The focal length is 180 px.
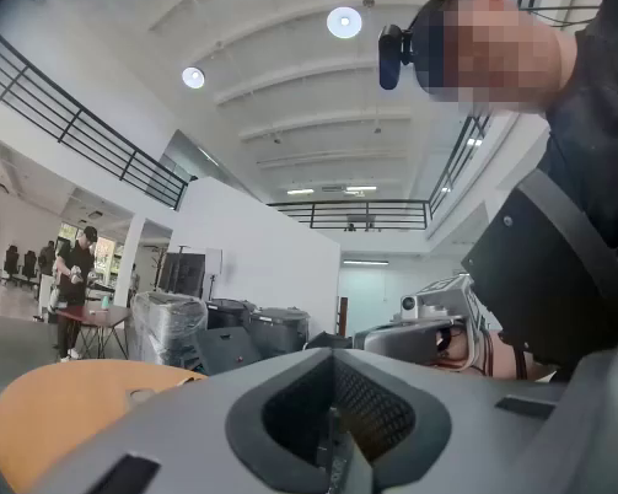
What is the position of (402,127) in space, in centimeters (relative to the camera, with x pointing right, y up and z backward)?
(273.0, 368.7, -463.2)

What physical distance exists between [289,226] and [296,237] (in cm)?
29.9

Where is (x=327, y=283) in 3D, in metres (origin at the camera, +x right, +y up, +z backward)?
(0.319, -0.641, -3.207)

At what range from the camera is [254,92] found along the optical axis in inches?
183.22

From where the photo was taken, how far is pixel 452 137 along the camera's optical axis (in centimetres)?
416.4

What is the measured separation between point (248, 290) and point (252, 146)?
19.377 feet

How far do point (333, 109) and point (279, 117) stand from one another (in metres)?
1.79

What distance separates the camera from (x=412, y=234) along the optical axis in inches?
178.43

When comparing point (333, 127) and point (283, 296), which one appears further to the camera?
point (333, 127)

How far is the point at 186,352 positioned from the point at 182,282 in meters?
2.47

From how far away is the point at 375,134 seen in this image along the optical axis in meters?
5.17

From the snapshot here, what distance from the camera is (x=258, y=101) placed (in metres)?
4.94

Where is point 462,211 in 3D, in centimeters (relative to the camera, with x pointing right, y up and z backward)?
(265.0, 64.1, -256.6)

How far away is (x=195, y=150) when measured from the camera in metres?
5.82

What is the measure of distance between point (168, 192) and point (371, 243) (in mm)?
6183

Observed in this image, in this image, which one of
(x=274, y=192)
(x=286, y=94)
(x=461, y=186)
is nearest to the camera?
(x=461, y=186)

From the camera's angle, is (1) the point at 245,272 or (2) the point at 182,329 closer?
(2) the point at 182,329

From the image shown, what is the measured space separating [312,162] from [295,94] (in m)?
2.66

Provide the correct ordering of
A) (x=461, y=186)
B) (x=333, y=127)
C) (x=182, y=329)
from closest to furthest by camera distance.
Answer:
1. (x=182, y=329)
2. (x=461, y=186)
3. (x=333, y=127)

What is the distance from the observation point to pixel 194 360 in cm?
139.4

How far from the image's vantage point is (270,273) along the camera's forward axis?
348.2 centimetres

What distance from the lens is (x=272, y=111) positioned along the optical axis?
5212 millimetres
